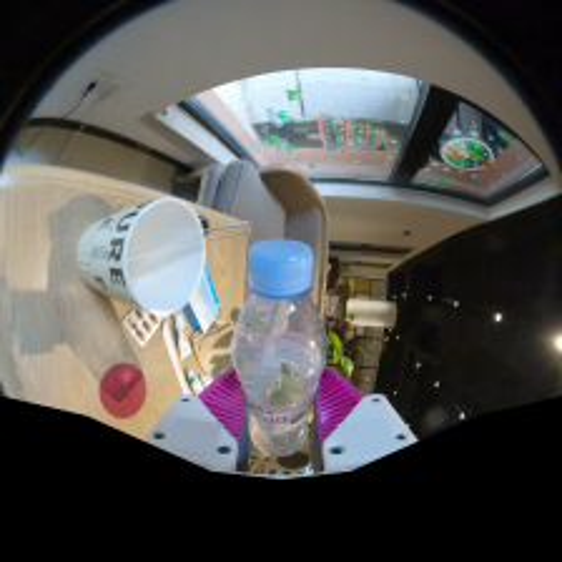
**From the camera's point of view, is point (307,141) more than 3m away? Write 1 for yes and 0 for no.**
0

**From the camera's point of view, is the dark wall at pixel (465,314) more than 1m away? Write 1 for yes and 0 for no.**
1

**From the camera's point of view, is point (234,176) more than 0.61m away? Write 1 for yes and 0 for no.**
1

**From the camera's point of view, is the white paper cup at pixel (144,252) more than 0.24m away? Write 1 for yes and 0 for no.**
0

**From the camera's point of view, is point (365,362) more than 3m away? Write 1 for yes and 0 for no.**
1

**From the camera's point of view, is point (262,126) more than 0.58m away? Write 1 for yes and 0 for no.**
1

